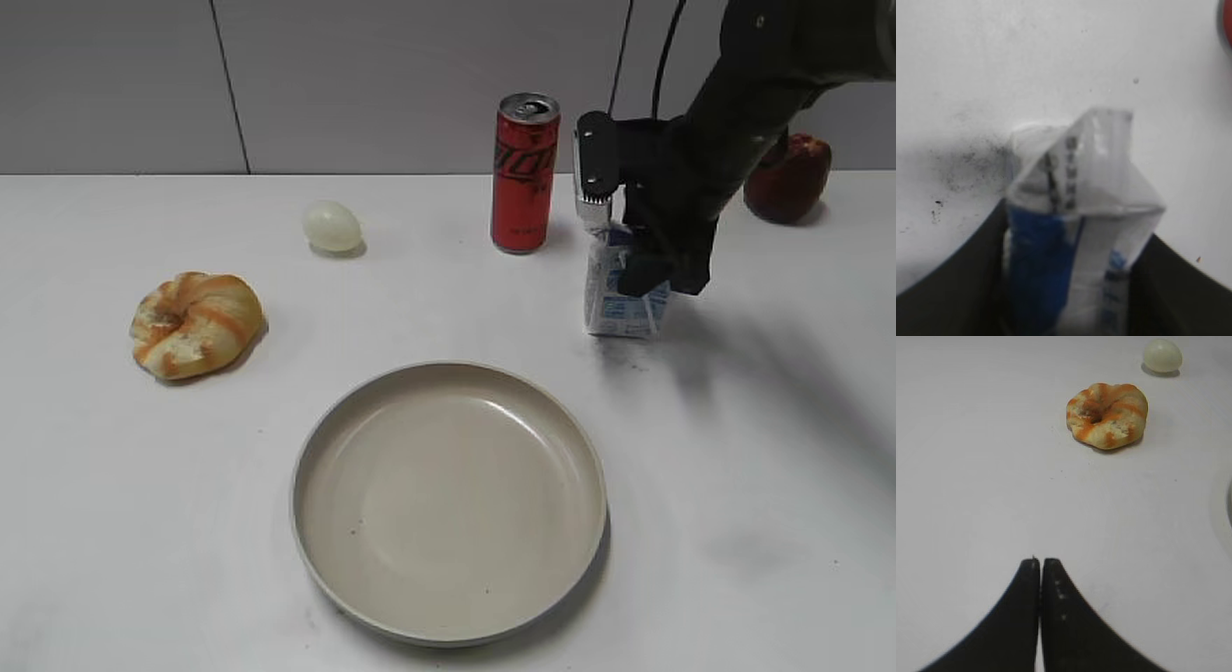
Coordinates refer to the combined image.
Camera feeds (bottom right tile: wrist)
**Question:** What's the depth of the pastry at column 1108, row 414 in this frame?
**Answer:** ~0.412 m

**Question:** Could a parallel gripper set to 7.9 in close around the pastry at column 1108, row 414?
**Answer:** yep

